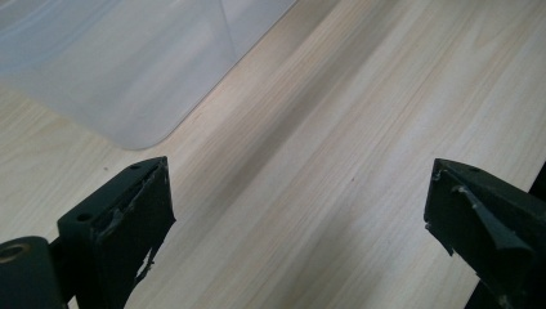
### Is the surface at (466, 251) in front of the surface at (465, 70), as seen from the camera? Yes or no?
yes

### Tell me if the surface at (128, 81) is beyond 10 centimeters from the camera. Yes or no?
yes

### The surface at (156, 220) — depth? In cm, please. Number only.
8.4

